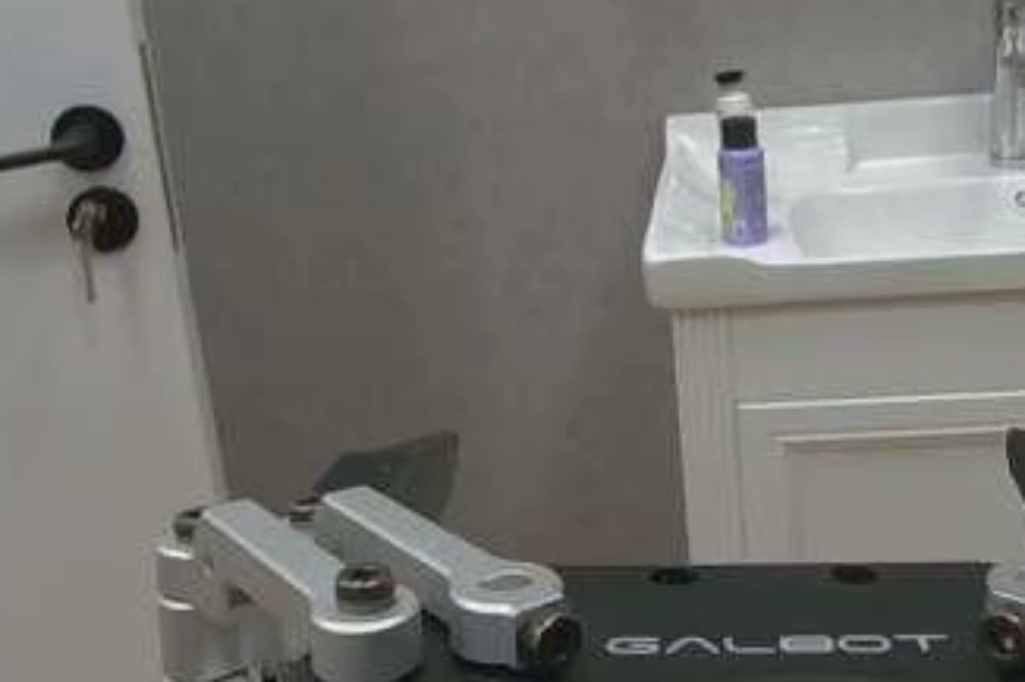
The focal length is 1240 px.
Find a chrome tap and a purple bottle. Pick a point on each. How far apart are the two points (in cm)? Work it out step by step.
Chrome tap: pixel (1020, 80), depth ≈ 138.7 cm
Purple bottle: pixel (740, 165), depth ≈ 116.5 cm
Offset across the image ≈ 33.9 cm
Depth offset = 138.7 - 116.5 = 22.2 cm
Total distance = sqrt(offset across the image^2 + depth offset^2) = sqrt(33.9^2 + 22.2^2) = 40.5 cm
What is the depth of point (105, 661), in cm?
104.9
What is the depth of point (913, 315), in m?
1.061
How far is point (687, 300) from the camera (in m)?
1.063
